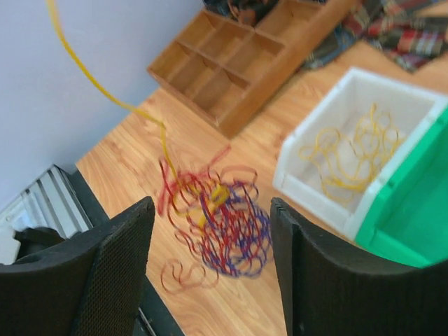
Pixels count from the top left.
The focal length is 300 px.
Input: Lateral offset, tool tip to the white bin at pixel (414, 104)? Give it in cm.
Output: 22.5 cm right.
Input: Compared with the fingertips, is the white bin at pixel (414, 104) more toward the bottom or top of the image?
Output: Top.
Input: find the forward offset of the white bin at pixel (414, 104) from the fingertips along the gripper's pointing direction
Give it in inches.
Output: 7.8 in.
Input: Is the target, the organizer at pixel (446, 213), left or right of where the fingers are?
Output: Right.
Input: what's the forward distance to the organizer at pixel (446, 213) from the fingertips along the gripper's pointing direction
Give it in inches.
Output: 3.7 in.
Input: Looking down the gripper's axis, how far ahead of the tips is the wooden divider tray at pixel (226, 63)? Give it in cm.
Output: 39.3 cm.
